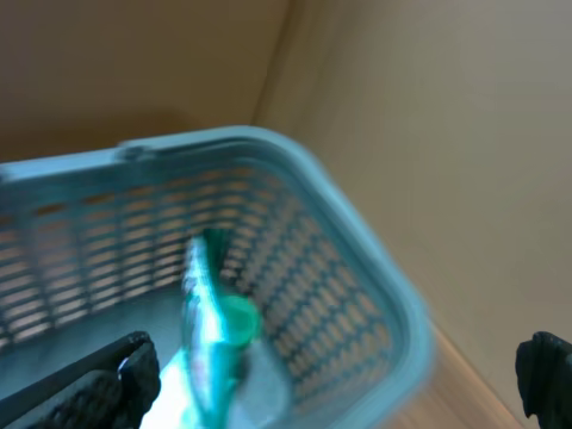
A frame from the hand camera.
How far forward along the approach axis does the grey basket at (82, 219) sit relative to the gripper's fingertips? 0.233 metres in the pointing direction.
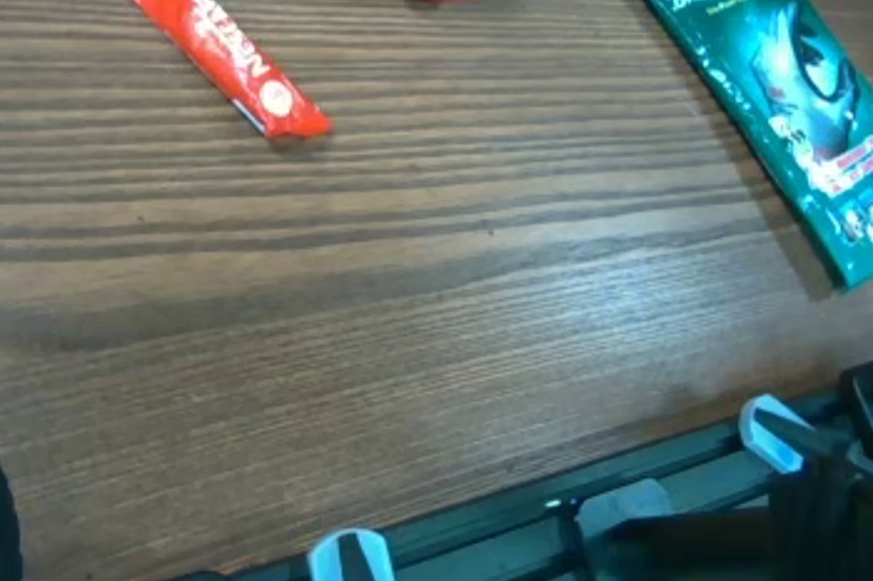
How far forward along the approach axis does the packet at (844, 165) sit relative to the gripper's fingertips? 0.351 metres in the pointing direction.
